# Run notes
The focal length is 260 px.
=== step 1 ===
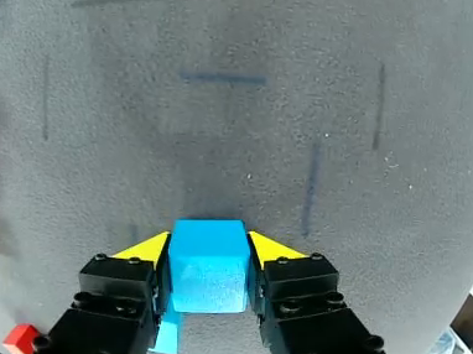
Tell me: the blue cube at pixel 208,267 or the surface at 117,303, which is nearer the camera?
the surface at 117,303
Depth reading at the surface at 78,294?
6.5 centimeters
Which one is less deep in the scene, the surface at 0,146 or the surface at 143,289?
the surface at 143,289
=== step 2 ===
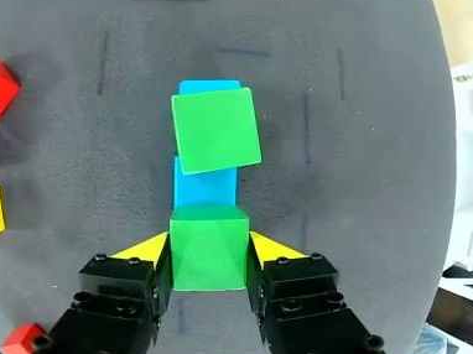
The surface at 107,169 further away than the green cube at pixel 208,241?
yes
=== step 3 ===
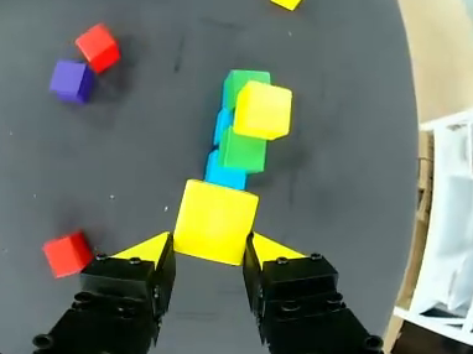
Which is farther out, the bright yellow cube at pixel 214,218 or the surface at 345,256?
the surface at 345,256
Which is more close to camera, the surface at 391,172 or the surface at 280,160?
the surface at 280,160
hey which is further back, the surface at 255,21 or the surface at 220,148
the surface at 255,21
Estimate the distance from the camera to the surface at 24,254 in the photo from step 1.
12.5 centimeters
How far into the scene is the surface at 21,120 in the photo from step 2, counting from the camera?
12.1 centimeters
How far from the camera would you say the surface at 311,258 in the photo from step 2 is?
8.6 centimeters
